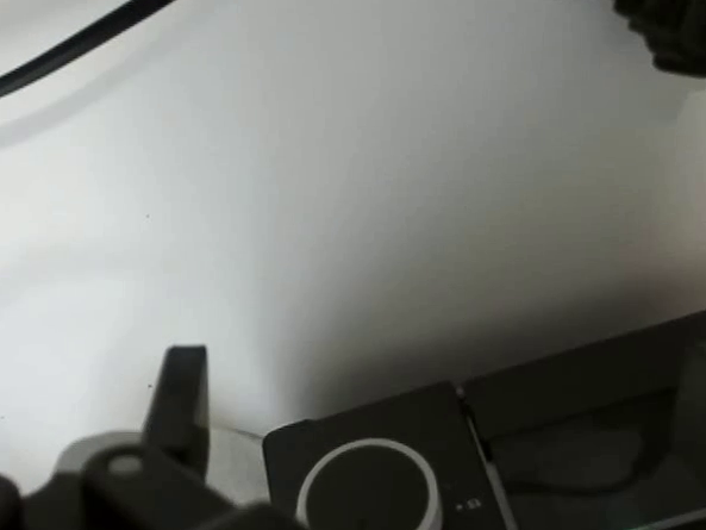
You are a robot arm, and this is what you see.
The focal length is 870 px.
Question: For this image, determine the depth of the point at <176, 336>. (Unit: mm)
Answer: 301 mm

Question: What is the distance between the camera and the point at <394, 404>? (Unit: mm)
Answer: 303 mm

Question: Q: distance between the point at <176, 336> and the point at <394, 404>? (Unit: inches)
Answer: 3.1 in

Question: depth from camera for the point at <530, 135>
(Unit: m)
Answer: 0.276 m

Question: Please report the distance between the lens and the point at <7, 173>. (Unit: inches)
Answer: 10.0 in

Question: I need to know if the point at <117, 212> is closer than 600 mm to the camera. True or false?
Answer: true

